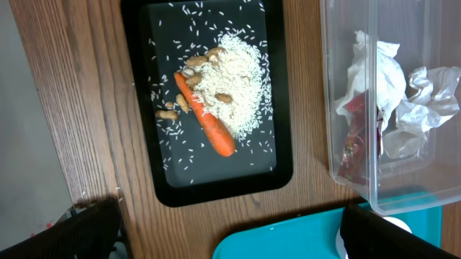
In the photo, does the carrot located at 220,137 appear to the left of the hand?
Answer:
yep
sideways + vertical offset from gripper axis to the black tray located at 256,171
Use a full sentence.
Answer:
It's 3.9 centimeters right and 14.1 centimeters down in the gripper's frame.
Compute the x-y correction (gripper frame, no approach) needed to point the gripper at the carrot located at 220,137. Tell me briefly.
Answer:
Move the gripper 1.5 centimeters left and 7.4 centimeters down.
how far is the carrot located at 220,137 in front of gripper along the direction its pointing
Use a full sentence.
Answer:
The forward offset of the carrot located at 220,137 from the gripper's fingertips along the gripper's pointing direction is 20.5 centimeters.
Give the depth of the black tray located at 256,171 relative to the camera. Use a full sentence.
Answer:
The range from the camera to the black tray located at 256,171 is 35.6 centimeters.
